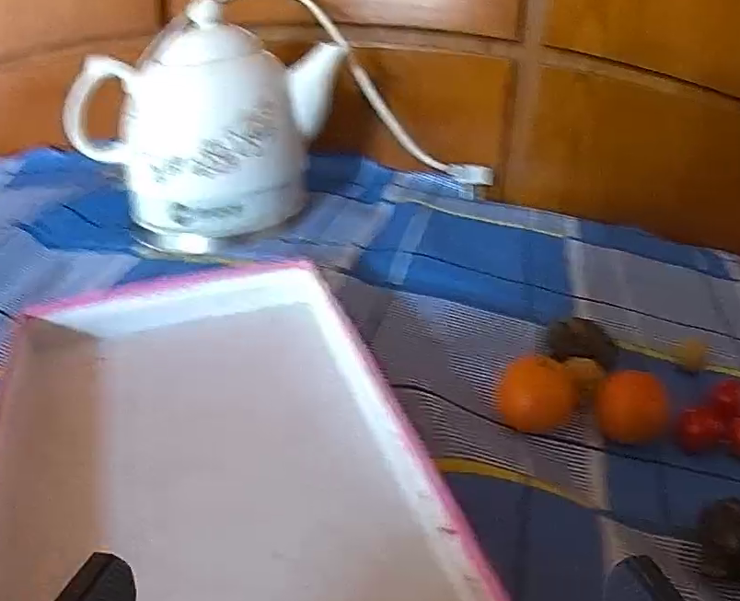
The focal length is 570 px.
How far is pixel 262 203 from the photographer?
0.434 m

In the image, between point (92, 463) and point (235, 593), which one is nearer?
point (235, 593)

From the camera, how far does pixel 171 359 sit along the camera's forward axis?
307 mm

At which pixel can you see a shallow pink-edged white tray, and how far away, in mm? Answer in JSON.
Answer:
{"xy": [448, 533], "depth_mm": 195}

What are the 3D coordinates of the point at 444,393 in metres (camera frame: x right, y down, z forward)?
(0.039, 0.049, 0.296)

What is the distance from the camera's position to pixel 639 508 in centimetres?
23.6

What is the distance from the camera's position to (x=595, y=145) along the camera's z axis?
0.529m

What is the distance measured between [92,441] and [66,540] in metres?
0.061

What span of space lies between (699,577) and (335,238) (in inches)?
13.62

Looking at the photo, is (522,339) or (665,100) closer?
(522,339)

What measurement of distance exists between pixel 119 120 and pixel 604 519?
2.173 feet

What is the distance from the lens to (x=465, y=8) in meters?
0.492

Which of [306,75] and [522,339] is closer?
[522,339]

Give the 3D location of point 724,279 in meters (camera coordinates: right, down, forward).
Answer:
(0.334, -0.032, 0.461)

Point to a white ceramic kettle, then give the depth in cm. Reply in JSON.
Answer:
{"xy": [204, 128], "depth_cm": 38.8}

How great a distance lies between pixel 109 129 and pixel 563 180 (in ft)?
1.751

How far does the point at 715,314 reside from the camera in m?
0.406

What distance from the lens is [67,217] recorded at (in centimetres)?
46.4

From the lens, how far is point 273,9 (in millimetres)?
527
